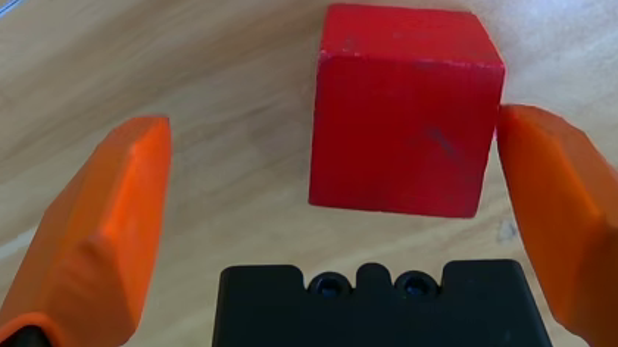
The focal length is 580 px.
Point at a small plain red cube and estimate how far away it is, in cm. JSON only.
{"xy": [409, 78], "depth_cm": 12.4}
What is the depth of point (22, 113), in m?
0.19
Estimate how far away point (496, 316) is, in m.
0.07
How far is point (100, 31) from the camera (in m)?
0.17
